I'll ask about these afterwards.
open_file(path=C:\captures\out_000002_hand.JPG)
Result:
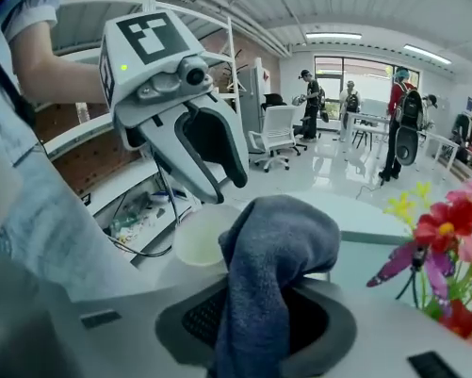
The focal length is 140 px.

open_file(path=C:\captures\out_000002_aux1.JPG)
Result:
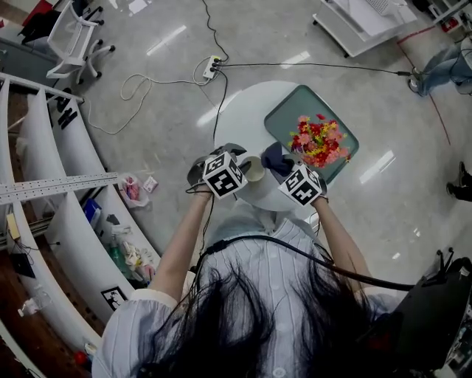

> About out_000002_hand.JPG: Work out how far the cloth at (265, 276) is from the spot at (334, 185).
Approx. 1.761 m.
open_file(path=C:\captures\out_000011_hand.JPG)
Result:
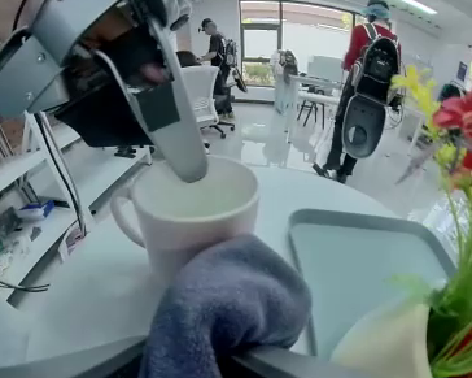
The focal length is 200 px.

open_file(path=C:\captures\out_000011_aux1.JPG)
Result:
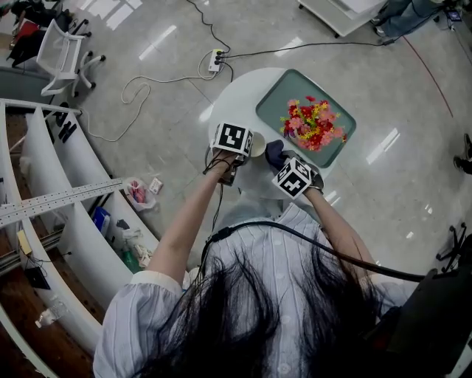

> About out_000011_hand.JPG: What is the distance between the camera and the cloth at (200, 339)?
Approx. 0.059 m.
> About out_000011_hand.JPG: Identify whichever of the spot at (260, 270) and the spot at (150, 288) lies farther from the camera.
The spot at (150, 288).
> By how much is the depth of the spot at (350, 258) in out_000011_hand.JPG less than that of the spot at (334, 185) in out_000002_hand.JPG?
1.223 m.
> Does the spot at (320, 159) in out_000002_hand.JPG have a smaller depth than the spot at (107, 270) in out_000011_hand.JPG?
No.
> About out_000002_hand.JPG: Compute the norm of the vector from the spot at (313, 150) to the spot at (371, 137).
Approx. 1.316 m.
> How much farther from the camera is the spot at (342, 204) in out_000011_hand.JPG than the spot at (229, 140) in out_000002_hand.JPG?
0.130 m.
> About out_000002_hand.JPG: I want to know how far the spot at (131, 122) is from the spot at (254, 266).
Approx. 0.142 m.
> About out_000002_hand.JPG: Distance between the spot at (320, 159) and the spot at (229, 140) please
Approx. 2.333 m.
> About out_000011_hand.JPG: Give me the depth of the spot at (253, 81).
Approx. 4.343 m.
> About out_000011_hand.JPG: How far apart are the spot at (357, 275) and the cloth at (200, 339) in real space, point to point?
Approx. 0.183 m.
